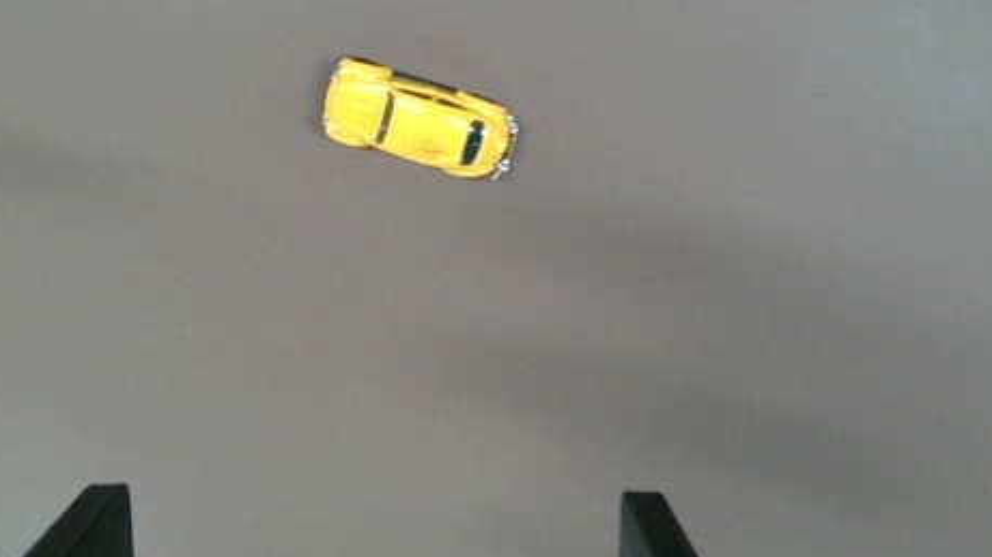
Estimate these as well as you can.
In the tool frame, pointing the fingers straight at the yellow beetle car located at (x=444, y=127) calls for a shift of 1.7 cm right and 6.8 cm up.
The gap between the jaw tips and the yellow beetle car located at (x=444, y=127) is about 30.7 cm.
